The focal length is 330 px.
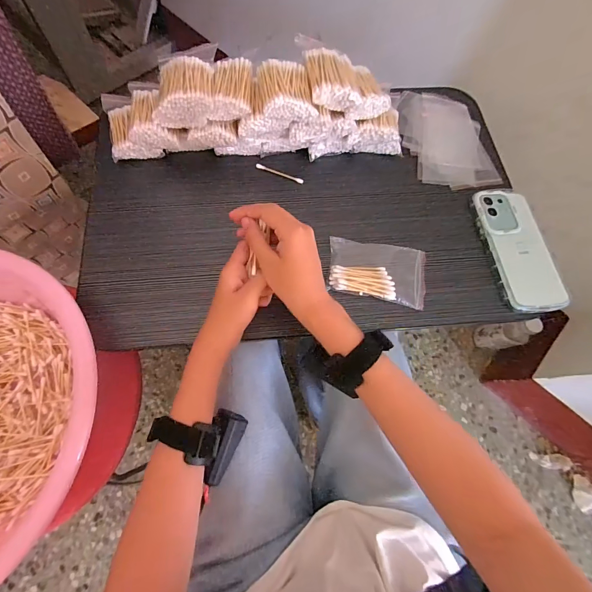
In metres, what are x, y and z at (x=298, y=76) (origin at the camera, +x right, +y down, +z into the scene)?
(0.001, -0.264, 0.380)

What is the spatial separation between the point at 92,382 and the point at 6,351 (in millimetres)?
191

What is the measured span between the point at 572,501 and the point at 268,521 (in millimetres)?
832

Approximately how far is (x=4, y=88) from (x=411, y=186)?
555mm

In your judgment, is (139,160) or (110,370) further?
(139,160)

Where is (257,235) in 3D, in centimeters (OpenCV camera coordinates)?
(-4.1, -6.4, 32.8)

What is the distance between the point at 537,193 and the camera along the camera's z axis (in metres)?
0.649

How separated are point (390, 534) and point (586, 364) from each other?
20.57 inches

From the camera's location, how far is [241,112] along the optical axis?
1.248 feet

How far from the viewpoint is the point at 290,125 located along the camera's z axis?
0.402 meters

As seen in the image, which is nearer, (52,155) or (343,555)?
(343,555)

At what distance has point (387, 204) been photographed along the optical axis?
0.467m

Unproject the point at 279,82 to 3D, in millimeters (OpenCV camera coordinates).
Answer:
(-22, -249, 367)

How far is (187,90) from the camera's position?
0.350 metres

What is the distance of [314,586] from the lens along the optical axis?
1.172 feet

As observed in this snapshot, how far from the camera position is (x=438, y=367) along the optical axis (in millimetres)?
923

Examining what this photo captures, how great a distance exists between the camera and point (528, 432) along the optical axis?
876 millimetres

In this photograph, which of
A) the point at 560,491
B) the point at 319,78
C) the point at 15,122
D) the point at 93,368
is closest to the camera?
the point at 93,368

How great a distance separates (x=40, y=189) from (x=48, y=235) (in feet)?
0.530

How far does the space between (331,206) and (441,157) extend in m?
0.182

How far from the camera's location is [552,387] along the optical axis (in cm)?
72.1

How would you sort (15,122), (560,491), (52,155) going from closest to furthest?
(15,122) → (52,155) → (560,491)

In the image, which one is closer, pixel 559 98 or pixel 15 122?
pixel 15 122
